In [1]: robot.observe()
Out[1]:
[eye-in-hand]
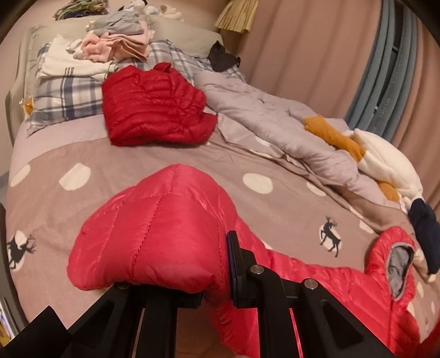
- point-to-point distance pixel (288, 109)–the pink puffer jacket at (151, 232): 101 centimetres
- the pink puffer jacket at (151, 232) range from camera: 7 centimetres
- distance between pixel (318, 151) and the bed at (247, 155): 23 centimetres
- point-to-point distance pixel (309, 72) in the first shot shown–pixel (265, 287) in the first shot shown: 139 centimetres
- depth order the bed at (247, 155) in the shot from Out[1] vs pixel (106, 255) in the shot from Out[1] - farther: the bed at (247, 155) in the shot from Out[1]
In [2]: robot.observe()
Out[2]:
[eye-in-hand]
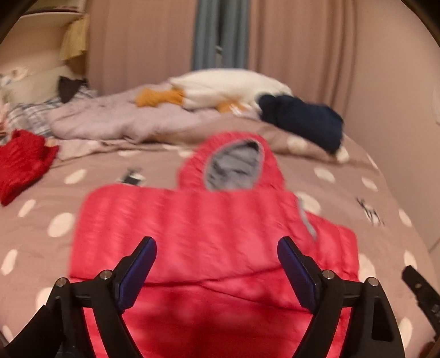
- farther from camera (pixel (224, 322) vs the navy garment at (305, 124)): the navy garment at (305, 124)
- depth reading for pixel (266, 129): 51 centimetres
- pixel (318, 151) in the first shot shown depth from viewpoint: 47 centimetres
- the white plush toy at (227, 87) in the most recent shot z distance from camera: 61 centimetres
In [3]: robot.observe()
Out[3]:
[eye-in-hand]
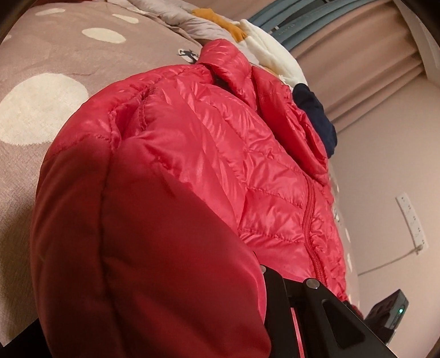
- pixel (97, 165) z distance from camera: 6 centimetres
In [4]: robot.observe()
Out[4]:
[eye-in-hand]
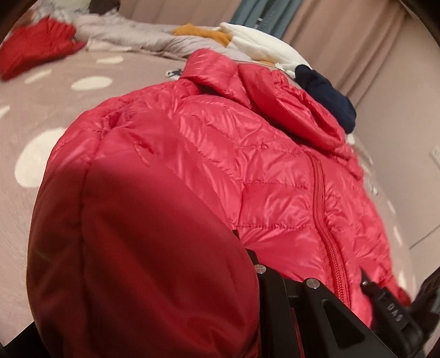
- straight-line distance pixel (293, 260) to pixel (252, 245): 3 centimetres
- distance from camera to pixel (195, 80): 23 centimetres
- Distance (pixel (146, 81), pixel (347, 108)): 69 centimetres
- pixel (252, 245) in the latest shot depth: 12 centimetres
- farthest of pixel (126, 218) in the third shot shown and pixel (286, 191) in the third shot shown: pixel (286, 191) in the third shot shown
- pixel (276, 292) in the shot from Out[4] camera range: 6 centimetres
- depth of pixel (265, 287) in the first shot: 6 centimetres
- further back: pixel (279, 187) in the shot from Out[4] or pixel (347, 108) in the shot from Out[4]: pixel (347, 108) in the shot from Out[4]
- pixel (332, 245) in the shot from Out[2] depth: 21 centimetres
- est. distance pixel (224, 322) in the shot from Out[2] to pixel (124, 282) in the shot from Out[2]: 13 centimetres
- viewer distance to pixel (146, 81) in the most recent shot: 24 centimetres
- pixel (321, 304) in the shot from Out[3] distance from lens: 5 centimetres
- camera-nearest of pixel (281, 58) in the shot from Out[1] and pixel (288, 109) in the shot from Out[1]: pixel (288, 109) in the shot from Out[1]
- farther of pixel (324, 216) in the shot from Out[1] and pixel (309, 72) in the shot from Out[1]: pixel (309, 72) in the shot from Out[1]
